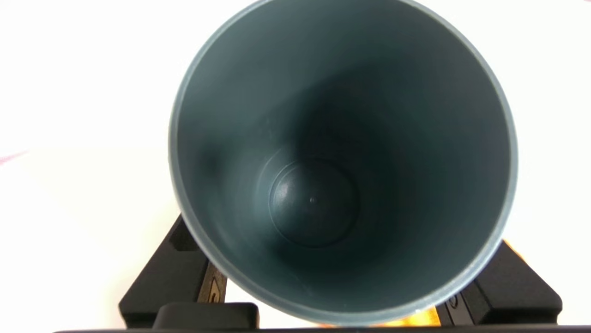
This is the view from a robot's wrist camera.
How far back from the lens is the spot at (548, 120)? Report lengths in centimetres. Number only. 34
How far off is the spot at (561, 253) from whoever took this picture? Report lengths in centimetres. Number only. 30
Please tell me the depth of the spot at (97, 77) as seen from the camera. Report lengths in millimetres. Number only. 422
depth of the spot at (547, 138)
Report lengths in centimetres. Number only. 34
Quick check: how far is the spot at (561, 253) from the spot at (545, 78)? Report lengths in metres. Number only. 0.21
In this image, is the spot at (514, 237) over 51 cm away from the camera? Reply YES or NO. NO
